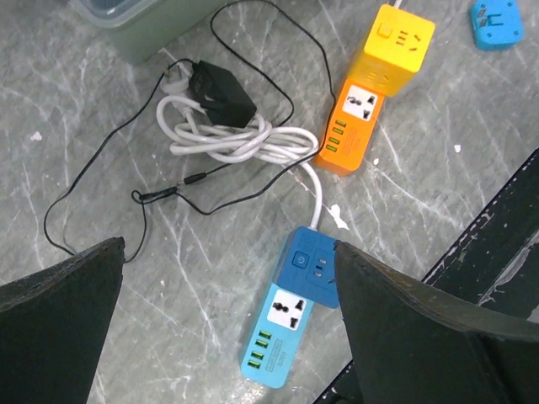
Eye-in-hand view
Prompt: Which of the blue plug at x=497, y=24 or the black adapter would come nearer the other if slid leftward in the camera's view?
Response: the blue plug

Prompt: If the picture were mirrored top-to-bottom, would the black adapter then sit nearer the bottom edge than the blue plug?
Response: no

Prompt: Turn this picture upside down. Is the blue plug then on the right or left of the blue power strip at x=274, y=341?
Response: left

